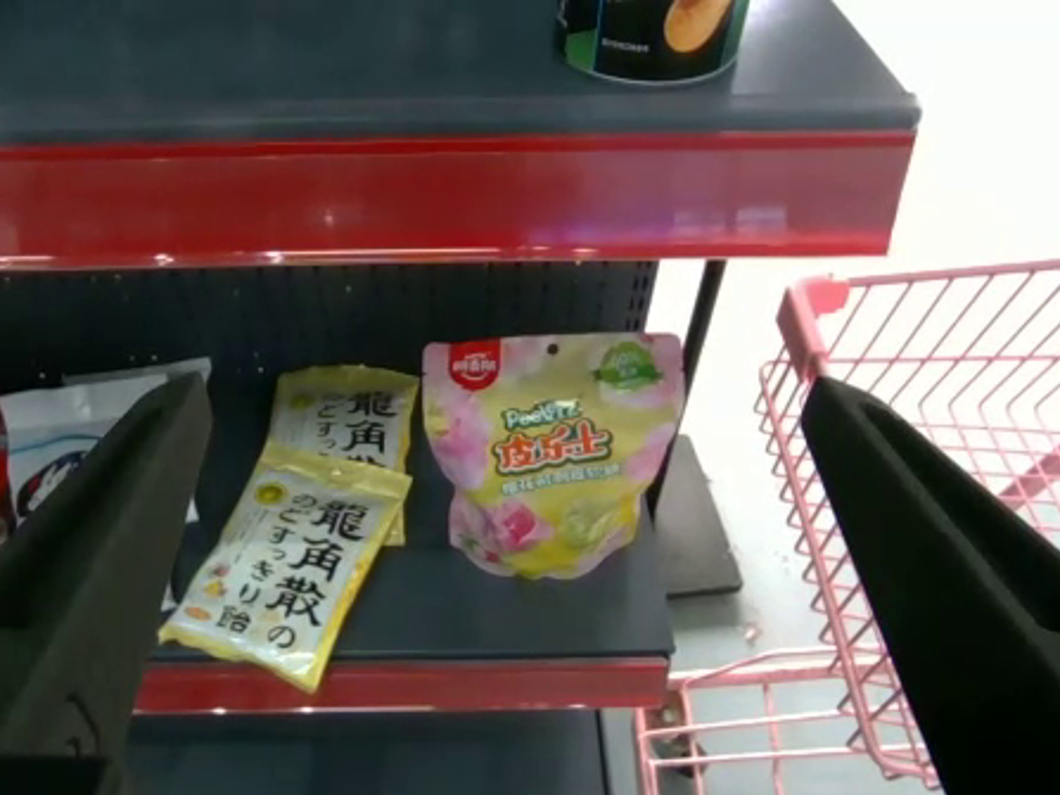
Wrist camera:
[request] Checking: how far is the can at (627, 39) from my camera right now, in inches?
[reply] Approx. 10.0 inches
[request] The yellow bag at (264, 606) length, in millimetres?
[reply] Approx. 181 millimetres
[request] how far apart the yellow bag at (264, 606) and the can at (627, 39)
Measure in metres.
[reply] Approx. 0.452 metres
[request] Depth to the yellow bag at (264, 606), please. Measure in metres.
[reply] Approx. 0.572 metres
